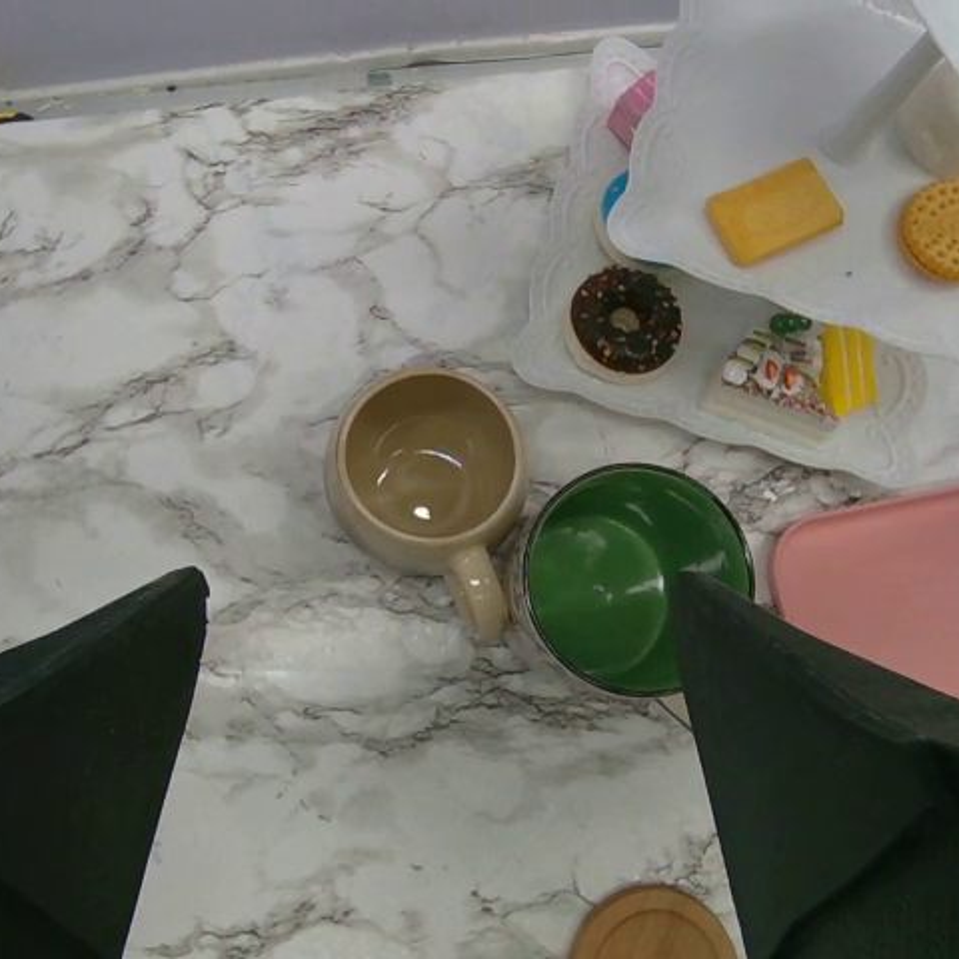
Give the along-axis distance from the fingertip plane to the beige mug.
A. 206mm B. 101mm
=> A
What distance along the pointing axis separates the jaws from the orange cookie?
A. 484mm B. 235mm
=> B
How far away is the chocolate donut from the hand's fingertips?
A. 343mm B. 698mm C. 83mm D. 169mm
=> A
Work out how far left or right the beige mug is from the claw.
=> left 17mm
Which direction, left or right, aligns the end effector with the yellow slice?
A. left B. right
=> B
